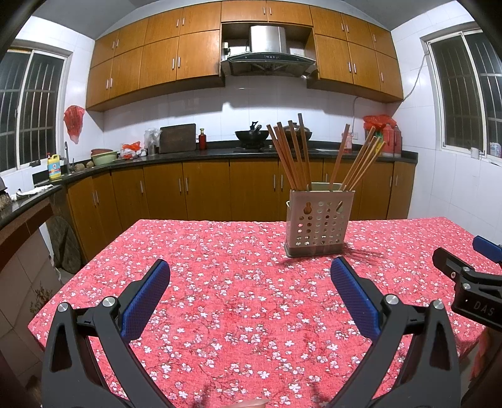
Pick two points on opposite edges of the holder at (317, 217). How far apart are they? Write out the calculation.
Physical size ≈ 15.5 cm
Opposite edges: (317, 255), (321, 182)
Apparent size = √((321 - 317)² + (255 - 182)²) = 73 px
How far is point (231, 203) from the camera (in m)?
1.559
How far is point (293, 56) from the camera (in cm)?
129.4
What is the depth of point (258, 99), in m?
1.819
